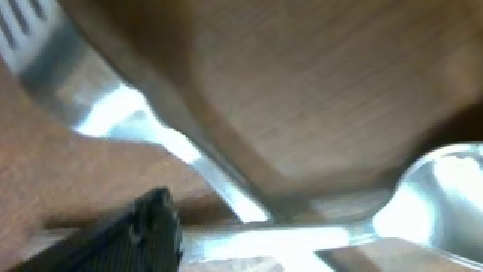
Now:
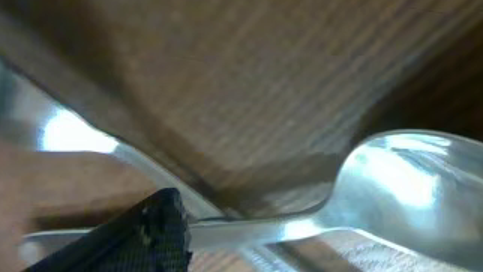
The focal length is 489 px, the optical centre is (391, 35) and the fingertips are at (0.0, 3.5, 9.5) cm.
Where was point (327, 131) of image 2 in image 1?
[392, 143]
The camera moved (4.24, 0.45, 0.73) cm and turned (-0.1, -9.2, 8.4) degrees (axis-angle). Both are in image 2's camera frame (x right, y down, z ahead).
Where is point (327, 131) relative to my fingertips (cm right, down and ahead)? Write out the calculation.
In image 1: (392, 143)
Lens distortion: small
With the camera's turn undone = (392, 143) rotated by (0.1, 9.2, -8.4) degrees = (487, 137)
Shift in x = 487 − 327 = 160 px
Pixels from centre = 487 − 391 = 96 px
Depth = (focal length × move right − pixels from centre × move ahead) ÷ shift = (489 × 4.24 − 96 × 0.73) ÷ 160 = (2073.36 − 70.08) ÷ 160 = 2003.28 ÷ 160 = 12.5 cm
Right of the camera = (x − centre x) × depth ÷ focal length = (327 − 391) × 12.5 ÷ 489 = -1.6 cm
Down from the camera = (y − centre y) × depth ÷ focal length = (131 − 35) × 12.5 ÷ 489 = 2.5 cm
Offset = (right, down, depth) − fingertips = (-1.6, 2.5, 12.5) − (0.0, 3.5, 9.5) = (-1.6, -1.0, 3.0) cm
Between the fingers? no
